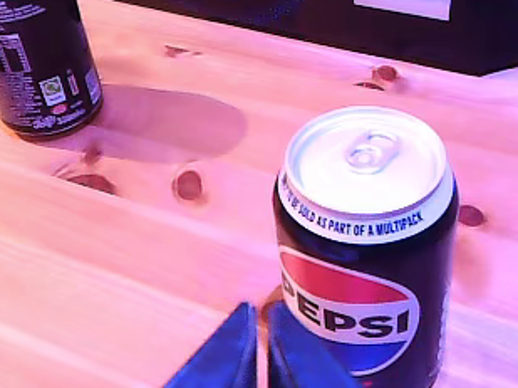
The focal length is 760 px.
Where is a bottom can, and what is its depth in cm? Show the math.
Location: (366, 188)
Endpoints: (280, 246), (450, 264)
Apparent size = √((450 - 280)² + (264 - 246)²) = 171 px
Actual size ≈ 5.8 cm
Distance = focal length × actual size / apparent size = 760 × 5.8 / 171 = 25.8 cm
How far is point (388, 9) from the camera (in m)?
0.469
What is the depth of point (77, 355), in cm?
34.7
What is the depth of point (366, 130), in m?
0.266
